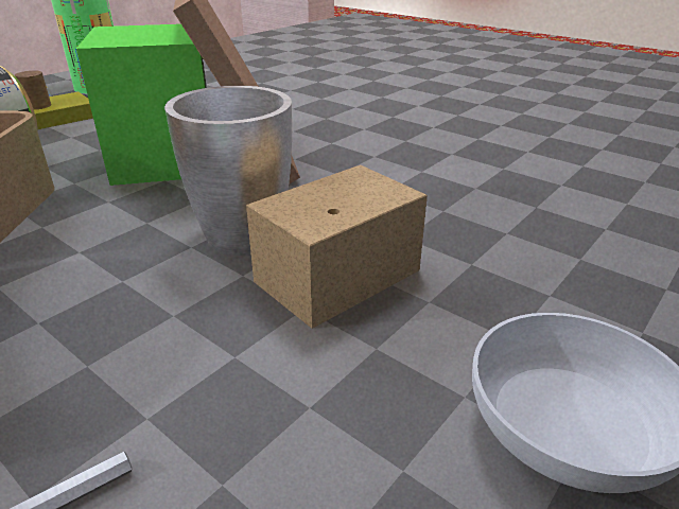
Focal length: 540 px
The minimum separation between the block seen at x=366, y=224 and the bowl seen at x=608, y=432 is 7.2 cm.
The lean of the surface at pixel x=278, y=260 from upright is 0°.
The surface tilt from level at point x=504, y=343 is 71°.
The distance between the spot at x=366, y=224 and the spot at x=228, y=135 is 8.1 cm.
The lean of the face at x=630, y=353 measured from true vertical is 14°.
